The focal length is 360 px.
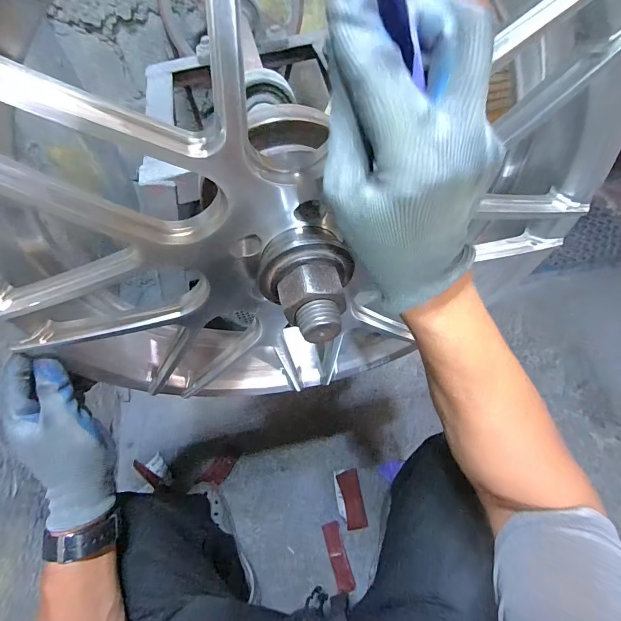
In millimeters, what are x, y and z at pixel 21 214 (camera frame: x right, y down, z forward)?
(-246, -82, 304)

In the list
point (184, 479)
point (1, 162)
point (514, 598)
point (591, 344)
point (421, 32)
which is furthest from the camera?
point (591, 344)

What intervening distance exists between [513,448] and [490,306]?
2.936 ft

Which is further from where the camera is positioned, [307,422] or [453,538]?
[307,422]

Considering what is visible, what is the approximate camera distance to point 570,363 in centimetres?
93.6

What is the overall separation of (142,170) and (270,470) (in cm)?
69.2

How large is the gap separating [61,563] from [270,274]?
31.4 centimetres

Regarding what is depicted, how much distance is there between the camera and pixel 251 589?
2.222ft

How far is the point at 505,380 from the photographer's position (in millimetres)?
262

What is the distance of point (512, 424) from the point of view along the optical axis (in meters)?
0.263

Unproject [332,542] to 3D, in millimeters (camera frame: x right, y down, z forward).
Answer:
(46, 495, 760)

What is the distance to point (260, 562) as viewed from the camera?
750 millimetres

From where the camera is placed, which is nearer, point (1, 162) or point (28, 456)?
point (1, 162)

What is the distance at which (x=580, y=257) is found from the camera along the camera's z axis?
1.099 metres

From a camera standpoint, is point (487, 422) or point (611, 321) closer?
point (487, 422)

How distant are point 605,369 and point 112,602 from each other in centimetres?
110.8

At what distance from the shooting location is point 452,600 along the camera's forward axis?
39.3cm

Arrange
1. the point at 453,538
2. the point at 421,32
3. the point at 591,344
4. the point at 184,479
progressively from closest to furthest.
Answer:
the point at 421,32 < the point at 453,538 < the point at 184,479 < the point at 591,344

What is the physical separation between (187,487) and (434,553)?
601mm

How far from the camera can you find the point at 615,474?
31.44 inches

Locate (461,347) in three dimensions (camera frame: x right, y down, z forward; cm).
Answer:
(10.2, 2.5, 24.2)

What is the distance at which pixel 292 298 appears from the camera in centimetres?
29.7

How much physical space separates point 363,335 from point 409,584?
1.041ft
